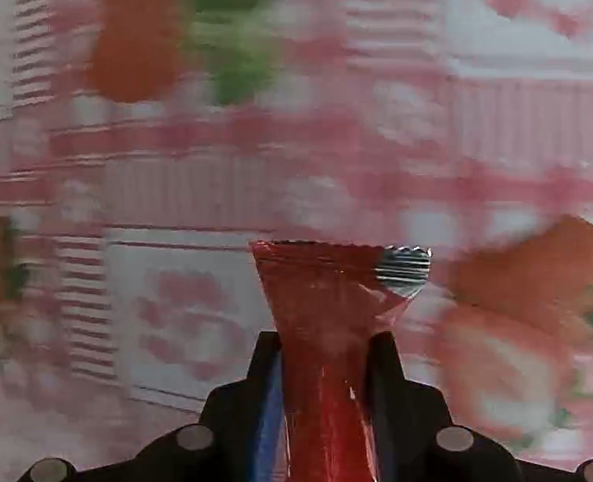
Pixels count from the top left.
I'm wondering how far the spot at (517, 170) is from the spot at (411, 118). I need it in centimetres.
Roughly 4.0 centimetres.
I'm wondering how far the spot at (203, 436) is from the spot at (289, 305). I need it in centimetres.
Roughly 4.4 centimetres.
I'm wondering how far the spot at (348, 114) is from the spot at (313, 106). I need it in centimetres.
Roughly 1.3 centimetres.
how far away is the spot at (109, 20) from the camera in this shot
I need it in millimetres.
182 millimetres, roughly.
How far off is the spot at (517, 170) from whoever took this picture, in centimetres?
Maybe 15.1 centimetres.
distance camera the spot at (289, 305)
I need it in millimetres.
115 millimetres.
